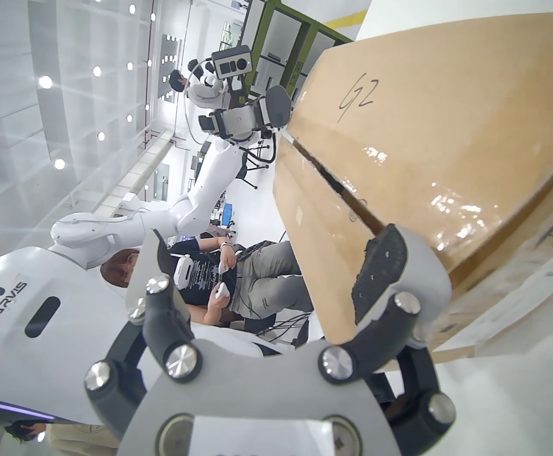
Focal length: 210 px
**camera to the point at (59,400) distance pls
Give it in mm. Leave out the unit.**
284

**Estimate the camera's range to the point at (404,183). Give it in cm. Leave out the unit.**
11.2

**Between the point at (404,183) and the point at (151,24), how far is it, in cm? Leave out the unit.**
764.6

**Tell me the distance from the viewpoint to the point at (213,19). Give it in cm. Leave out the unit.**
469.9

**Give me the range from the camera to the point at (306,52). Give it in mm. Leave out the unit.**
1399

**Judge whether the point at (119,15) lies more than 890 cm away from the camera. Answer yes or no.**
No.

